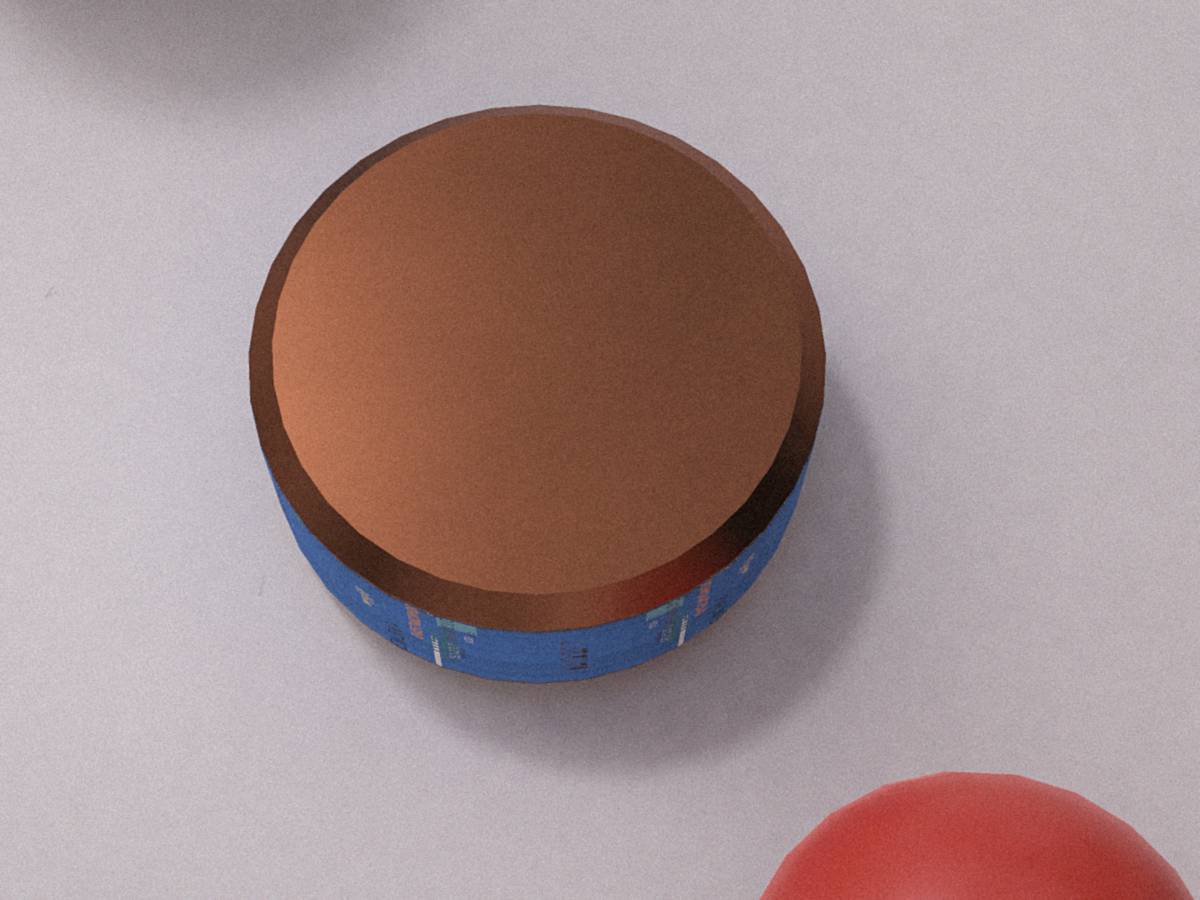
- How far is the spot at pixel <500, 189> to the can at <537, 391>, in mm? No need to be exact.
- 34 millimeters
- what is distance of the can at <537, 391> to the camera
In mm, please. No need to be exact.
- 304 millimeters
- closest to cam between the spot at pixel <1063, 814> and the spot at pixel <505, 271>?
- the spot at pixel <1063, 814>
